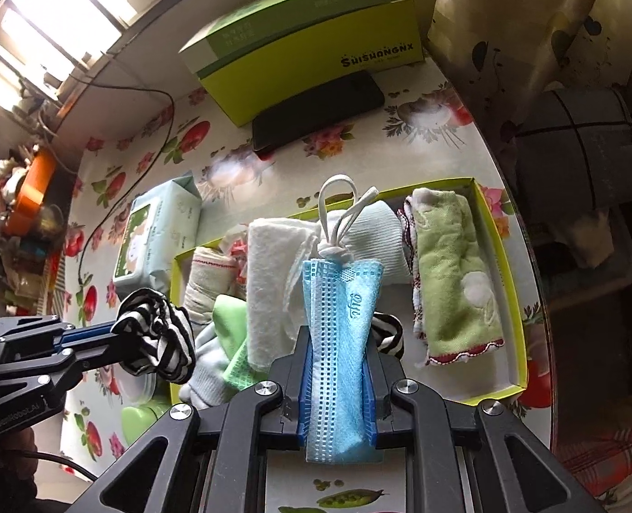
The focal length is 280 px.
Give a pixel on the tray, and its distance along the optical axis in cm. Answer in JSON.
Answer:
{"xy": [512, 316], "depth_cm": 14.4}

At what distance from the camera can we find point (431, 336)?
0.489ft

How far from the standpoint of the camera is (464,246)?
16.3 centimetres

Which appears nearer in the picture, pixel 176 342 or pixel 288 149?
pixel 176 342

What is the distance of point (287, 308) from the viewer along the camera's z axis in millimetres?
177

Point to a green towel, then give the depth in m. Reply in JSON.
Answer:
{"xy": [458, 280], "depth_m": 0.149}

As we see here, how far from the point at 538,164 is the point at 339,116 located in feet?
1.144

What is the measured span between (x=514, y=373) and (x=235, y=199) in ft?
1.025

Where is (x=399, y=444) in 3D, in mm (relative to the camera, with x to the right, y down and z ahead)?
(23, 55, 64)

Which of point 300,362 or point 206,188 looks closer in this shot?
point 300,362

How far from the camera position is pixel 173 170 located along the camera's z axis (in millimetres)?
389

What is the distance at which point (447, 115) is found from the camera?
0.239m

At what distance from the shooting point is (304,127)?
0.292m

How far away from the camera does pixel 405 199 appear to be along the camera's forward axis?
0.189 metres

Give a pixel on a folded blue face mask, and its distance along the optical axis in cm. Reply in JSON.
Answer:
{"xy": [339, 316], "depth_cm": 10.6}

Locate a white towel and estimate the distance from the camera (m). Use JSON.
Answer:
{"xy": [266, 289], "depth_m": 0.180}

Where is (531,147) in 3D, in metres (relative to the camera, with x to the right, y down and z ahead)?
(0.357, -0.186, 0.338)

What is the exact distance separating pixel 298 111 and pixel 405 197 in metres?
0.197

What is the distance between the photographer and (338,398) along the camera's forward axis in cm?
9.0

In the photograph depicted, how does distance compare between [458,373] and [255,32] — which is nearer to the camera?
[458,373]

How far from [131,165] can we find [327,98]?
45.3cm
